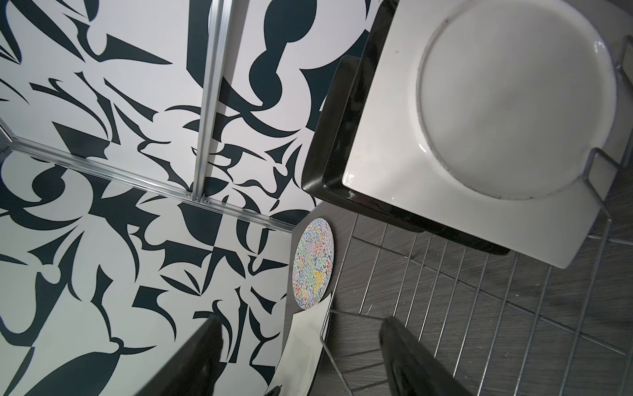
Figure out whether the point at column 115, row 70 or the point at column 323, row 13 is nearer the camera. Answer in a sentence.
Of the point at column 323, row 13 and the point at column 115, row 70, the shallower in depth is the point at column 323, row 13.
Let me know the depth of the point at column 442, row 97. Use cm. Answer in a sentence.
The camera sees the point at column 442, row 97 at a depth of 18.2 cm.
Find out if the point at column 556, row 370 is farther than 40 cm from the camera
No.
